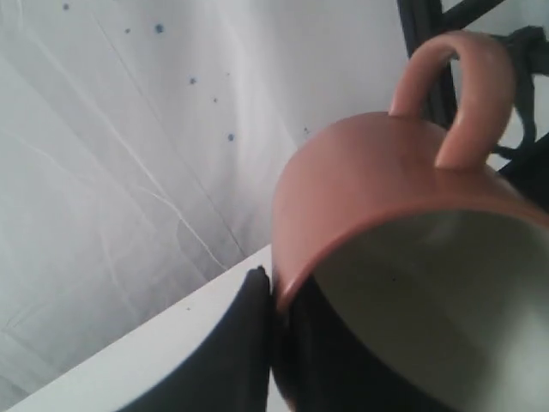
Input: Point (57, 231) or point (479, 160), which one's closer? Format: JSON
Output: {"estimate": "point (479, 160)"}
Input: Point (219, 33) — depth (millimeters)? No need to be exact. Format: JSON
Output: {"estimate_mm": 585}
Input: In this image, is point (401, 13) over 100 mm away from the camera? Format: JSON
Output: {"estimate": true}
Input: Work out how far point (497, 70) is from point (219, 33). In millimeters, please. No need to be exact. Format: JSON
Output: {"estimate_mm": 542}
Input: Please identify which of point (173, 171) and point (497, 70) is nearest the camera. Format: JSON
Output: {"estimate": "point (497, 70)"}
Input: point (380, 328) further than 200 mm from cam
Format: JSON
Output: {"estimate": false}
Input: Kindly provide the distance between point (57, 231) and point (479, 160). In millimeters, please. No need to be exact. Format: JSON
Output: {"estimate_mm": 633}
